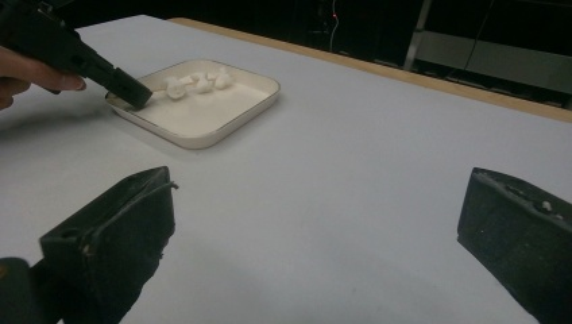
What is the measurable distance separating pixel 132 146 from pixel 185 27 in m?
0.397

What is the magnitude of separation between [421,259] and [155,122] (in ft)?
0.887

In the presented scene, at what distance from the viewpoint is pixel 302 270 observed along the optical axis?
0.181m

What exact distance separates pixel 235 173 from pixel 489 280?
19.3 centimetres

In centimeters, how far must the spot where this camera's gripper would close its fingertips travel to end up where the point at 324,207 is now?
11.6

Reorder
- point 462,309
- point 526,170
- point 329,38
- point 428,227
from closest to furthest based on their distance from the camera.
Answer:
1. point 462,309
2. point 428,227
3. point 526,170
4. point 329,38

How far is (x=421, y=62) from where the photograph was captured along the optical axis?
5.373 ft

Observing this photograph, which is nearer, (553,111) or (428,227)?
(428,227)

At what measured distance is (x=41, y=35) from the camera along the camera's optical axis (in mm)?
238

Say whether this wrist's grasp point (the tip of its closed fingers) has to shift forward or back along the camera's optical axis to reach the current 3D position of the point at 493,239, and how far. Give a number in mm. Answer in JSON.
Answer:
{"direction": "back", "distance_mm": 36}

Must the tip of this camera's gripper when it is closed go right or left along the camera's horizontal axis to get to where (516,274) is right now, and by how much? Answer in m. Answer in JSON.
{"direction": "right", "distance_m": 0.047}

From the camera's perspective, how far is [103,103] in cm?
33.2

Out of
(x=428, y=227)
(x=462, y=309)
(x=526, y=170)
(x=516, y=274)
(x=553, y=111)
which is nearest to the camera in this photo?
(x=516, y=274)

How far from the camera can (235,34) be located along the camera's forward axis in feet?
2.034

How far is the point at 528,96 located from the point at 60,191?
1.880 m

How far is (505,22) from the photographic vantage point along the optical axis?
134.3 cm

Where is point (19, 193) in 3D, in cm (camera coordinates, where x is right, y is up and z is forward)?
(-20.2, -2.4, 22.1)

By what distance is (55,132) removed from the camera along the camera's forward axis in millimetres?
284

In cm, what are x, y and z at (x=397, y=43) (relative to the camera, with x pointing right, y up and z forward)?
(63.3, 66.8, 165.4)

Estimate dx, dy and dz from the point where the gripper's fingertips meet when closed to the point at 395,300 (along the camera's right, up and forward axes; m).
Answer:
(0.055, -0.074, 0.057)

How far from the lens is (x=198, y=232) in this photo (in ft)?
0.657

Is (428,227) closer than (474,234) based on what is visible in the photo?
No

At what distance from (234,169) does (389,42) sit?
169.9cm

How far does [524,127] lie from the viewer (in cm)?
32.5

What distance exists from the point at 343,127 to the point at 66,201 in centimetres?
25.3

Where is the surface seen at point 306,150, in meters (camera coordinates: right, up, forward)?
(0.020, 0.011, 0.277)
